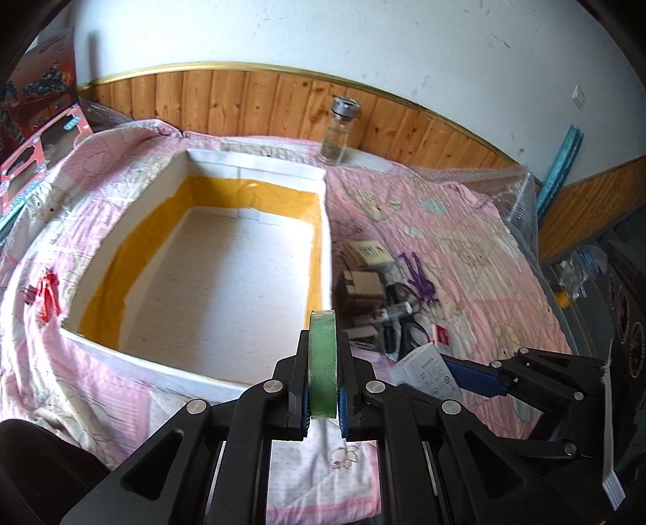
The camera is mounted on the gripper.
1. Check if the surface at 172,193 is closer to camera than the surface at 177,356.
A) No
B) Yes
A
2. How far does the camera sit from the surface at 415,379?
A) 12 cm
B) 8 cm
A
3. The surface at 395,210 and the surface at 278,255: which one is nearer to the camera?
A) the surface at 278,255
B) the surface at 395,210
A
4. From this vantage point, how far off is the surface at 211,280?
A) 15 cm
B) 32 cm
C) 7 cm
B
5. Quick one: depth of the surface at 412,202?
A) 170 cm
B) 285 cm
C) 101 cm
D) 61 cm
D
